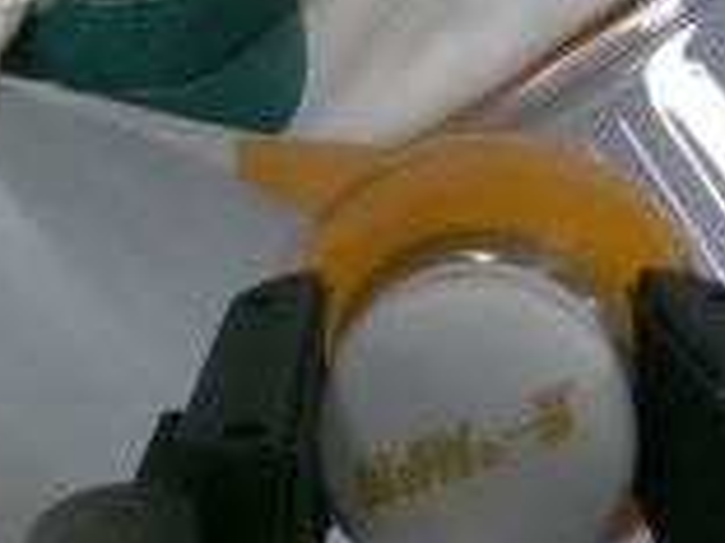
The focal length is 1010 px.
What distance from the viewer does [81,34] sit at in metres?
0.171

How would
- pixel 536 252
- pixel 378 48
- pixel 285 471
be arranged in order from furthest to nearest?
1. pixel 378 48
2. pixel 536 252
3. pixel 285 471

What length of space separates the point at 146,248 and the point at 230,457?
211 mm

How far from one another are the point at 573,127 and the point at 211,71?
11.6 centimetres

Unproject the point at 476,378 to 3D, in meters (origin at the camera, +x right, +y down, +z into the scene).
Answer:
(0.010, 0.010, 0.090)

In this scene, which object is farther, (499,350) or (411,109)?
(411,109)

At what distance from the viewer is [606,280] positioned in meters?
0.114

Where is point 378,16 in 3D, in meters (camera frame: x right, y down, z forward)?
(0.003, -0.045, 0.181)

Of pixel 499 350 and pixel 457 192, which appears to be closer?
pixel 499 350

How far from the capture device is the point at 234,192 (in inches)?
10.86

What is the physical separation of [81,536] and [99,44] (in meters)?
0.119

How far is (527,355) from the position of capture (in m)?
0.090

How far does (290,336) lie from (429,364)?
14mm

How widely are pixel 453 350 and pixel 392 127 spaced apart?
11.3 centimetres

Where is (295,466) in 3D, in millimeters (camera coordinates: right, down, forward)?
(-5, 15, 77)

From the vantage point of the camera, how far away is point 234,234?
27.7 cm

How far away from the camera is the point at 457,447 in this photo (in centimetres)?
9.1

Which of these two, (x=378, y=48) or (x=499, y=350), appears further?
(x=378, y=48)

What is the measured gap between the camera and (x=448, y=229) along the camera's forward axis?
0.391 feet

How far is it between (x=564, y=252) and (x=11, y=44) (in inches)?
4.40

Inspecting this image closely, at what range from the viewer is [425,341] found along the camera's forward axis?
0.296 ft

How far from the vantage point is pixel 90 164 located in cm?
28.1

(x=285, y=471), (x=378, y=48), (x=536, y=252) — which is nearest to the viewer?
(x=285, y=471)
